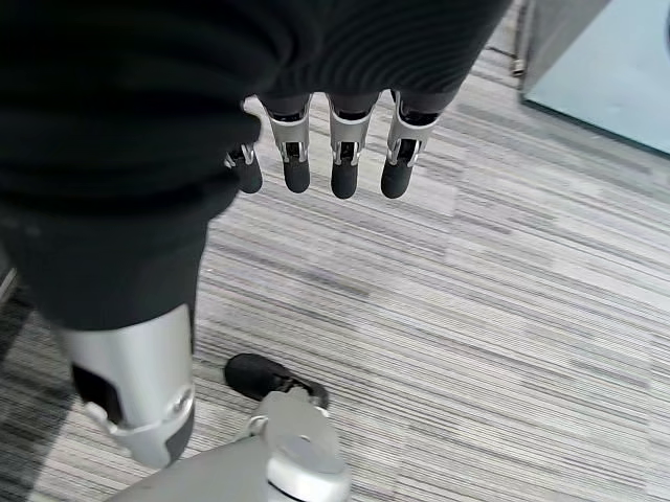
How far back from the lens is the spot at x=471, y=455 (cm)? 54.7
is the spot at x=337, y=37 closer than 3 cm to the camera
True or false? false
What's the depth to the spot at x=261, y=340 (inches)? 22.0
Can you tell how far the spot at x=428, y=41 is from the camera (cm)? 6.8
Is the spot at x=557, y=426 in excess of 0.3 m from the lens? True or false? true
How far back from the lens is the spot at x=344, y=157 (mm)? 174
